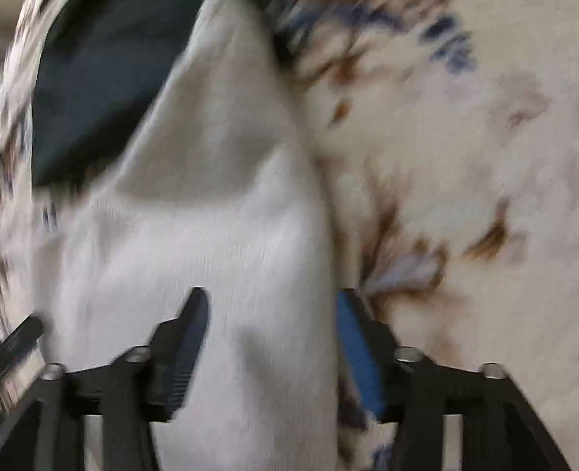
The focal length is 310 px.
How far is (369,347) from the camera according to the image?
8.3 cm

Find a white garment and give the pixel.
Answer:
(195, 227)

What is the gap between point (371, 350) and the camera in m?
0.082

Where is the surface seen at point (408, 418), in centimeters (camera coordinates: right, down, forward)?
(2.7, 4.1, 5.5)

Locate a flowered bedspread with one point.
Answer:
[497, 177]

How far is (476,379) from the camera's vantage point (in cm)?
6.3

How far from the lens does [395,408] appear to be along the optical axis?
0.205ft

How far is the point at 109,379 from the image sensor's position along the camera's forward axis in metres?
0.063

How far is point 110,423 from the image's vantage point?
0.049 m

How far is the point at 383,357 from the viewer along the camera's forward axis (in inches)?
3.06

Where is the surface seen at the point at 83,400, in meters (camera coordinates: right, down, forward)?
(-0.055, 0.047, 0.060)
